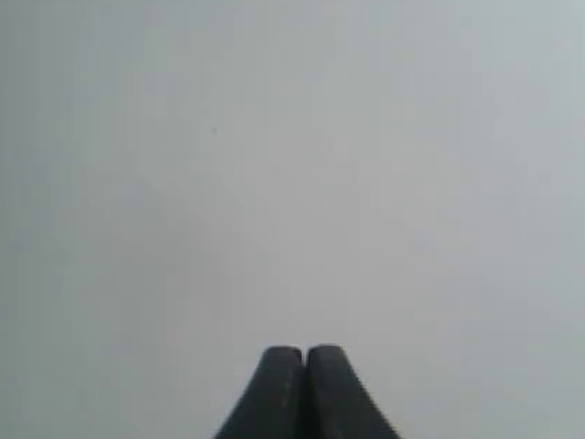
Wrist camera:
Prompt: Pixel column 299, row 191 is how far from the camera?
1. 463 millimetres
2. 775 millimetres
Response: 2

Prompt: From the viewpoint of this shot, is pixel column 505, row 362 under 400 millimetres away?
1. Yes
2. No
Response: 2

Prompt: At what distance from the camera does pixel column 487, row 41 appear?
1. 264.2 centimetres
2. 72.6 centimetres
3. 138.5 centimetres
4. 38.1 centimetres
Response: 2

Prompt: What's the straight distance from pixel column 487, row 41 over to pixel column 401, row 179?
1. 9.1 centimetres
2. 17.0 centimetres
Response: 2

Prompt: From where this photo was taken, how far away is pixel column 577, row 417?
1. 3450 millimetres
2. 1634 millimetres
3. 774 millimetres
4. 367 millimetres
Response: 3

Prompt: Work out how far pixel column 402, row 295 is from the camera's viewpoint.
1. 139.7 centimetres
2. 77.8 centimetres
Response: 2

